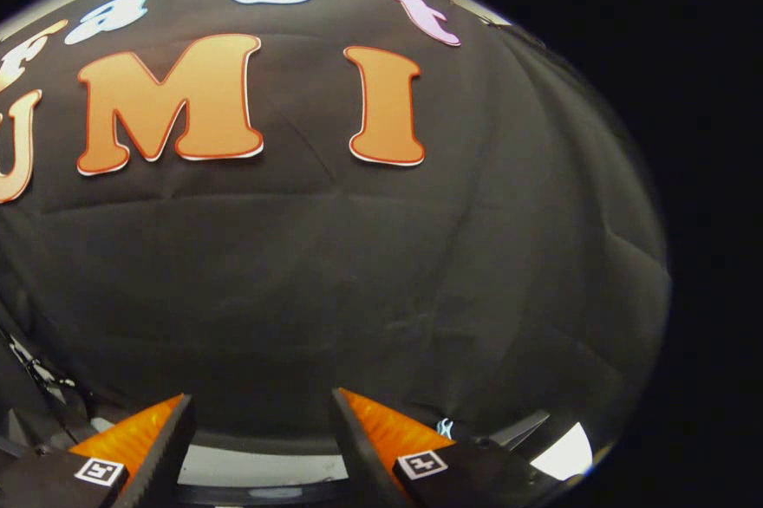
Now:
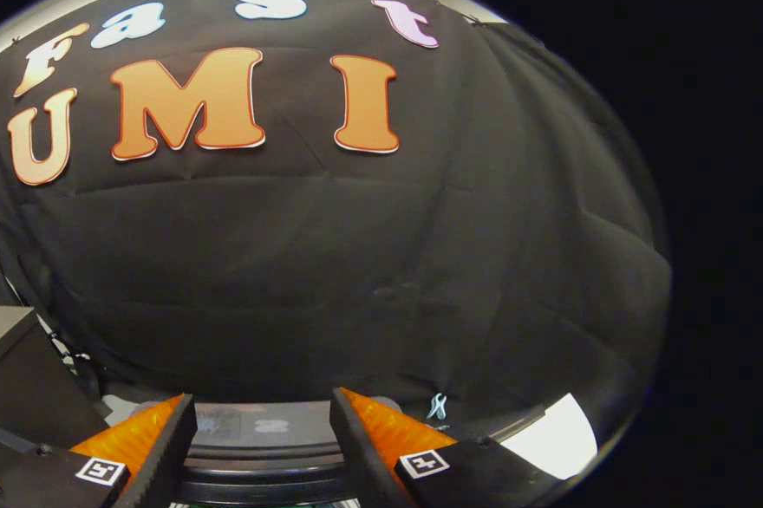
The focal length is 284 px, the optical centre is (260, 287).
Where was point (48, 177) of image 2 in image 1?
[12, 194]
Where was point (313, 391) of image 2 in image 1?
[315, 422]
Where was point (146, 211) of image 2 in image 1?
[121, 235]
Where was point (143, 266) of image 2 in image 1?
[122, 298]
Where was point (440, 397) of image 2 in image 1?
[447, 422]
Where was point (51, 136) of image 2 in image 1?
[15, 146]
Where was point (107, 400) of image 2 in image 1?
[96, 424]
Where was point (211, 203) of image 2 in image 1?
[197, 227]
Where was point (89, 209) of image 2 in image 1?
[58, 232]
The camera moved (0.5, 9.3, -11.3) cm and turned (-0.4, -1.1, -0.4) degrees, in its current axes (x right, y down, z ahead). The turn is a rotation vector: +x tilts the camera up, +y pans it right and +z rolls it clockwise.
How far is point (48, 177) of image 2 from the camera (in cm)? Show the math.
Same point in image 1: (12, 194)
Lens distortion: too large to triangulate
Depth ≈ 61.5 cm
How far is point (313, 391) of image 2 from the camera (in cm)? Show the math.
Same point in image 1: (315, 422)
Lens distortion: too large to triangulate
Depth ≈ 99.7 cm
